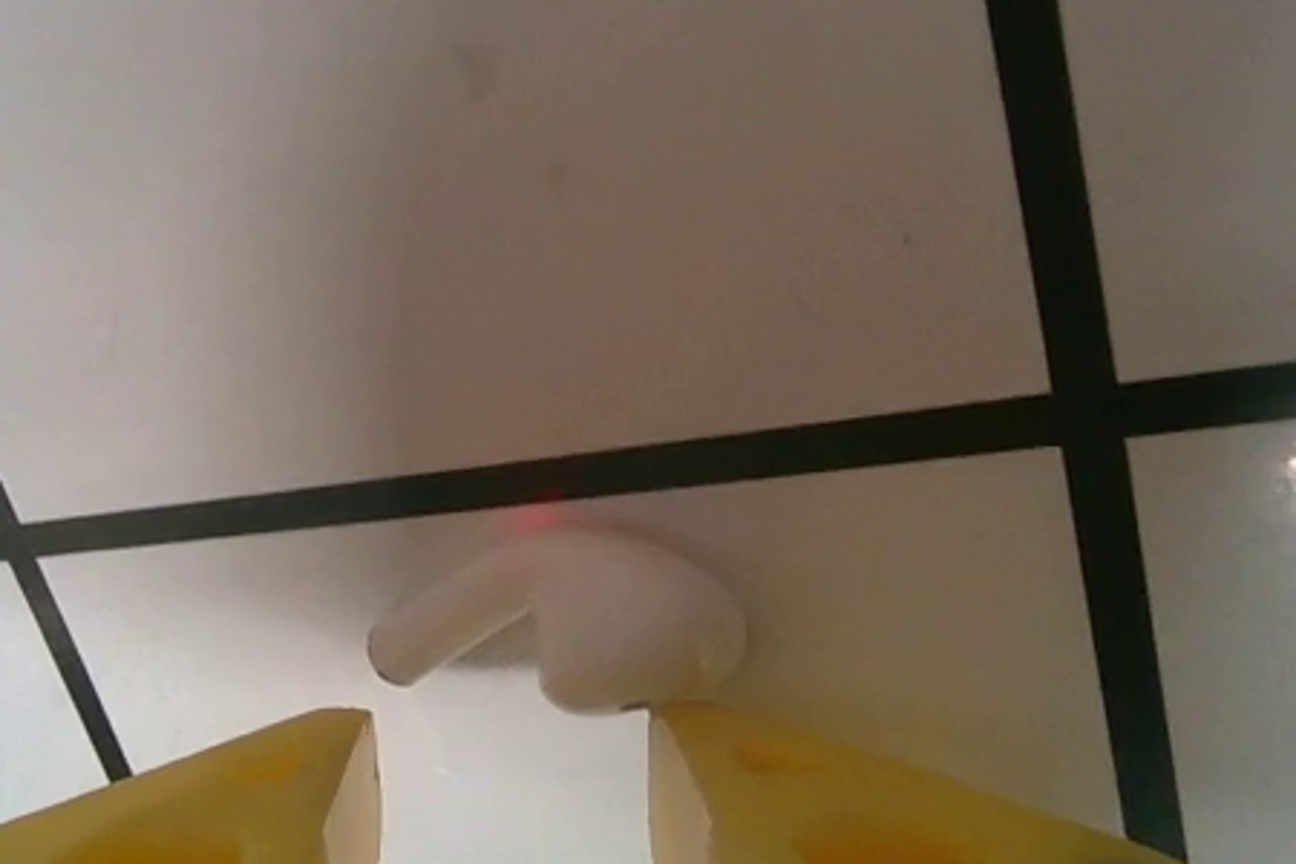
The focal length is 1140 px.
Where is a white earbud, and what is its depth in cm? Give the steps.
Position in the image: (565, 617)
Edges: (424, 588), (746, 636)
Size in the image = sqrt((746 - 424)^2 + (636 - 588)^2) = 326 px
Physical size ≈ 2.8 cm
Distance = focal length * physical size / size in the image = 1140 * 2.8 / 326 = 9.8 cm
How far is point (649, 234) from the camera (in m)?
0.08
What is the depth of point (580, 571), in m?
0.09
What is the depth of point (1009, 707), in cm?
8.5
